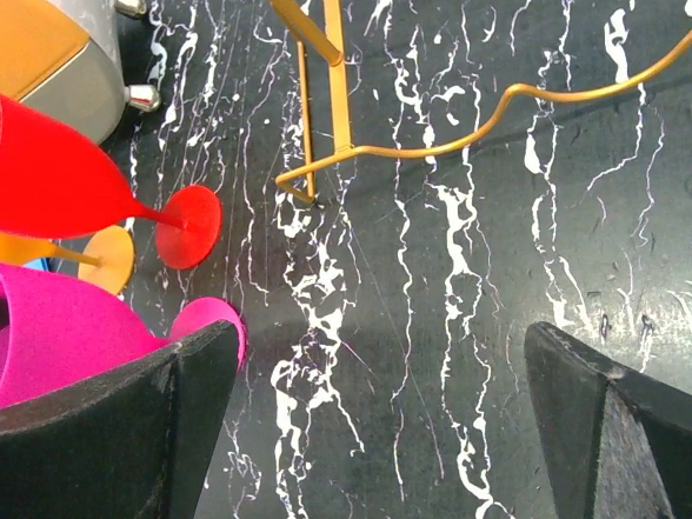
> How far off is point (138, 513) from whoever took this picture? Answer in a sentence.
The camera is 98mm from point (138, 513).
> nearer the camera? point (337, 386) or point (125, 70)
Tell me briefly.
Point (337, 386), I think.
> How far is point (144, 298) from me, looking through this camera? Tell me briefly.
Somewhere near 465mm.
